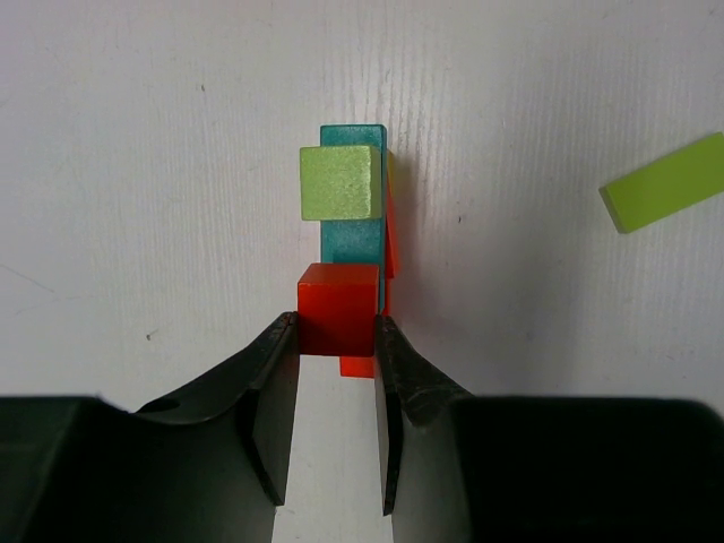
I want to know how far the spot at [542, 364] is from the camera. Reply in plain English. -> The spot at [542, 364] is at a depth of 23cm.
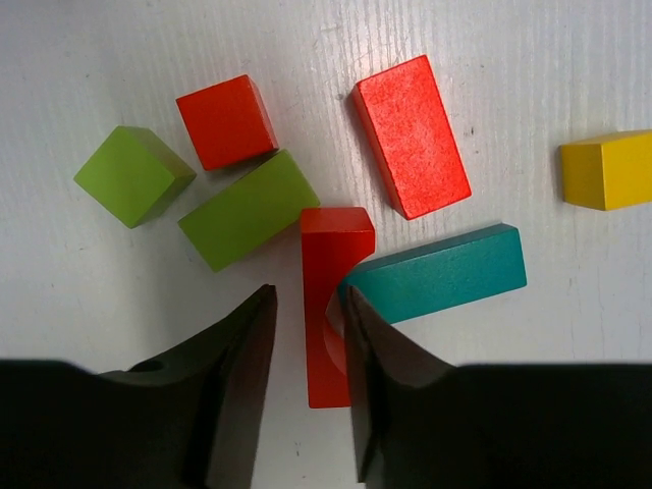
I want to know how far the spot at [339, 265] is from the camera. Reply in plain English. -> The spot at [339, 265] is at a depth of 13cm.
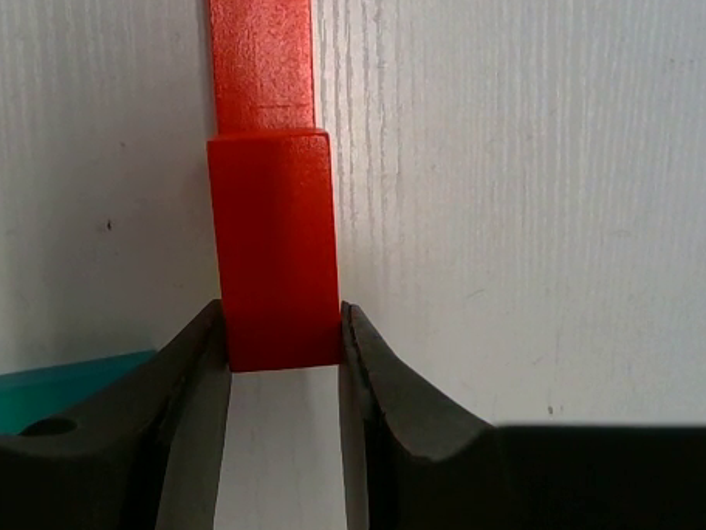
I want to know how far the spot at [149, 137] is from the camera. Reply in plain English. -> The spot at [149, 137] is at a depth of 17cm.
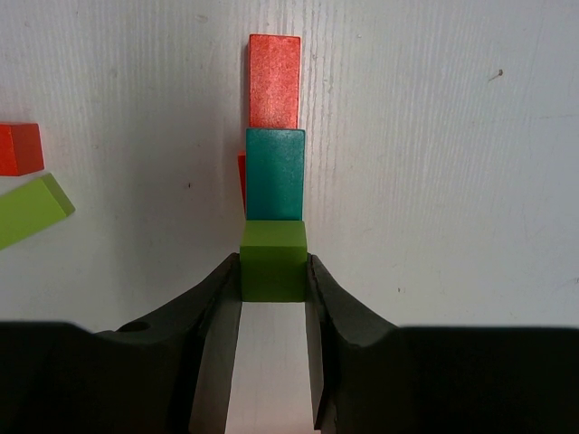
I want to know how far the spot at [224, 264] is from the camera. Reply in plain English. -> The spot at [224, 264] is at a depth of 13cm.
